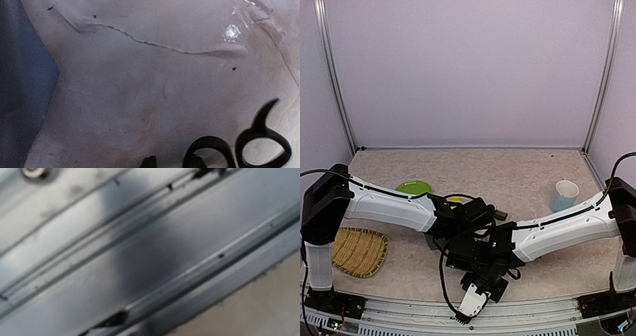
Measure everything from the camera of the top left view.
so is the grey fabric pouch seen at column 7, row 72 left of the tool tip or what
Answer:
Yes.
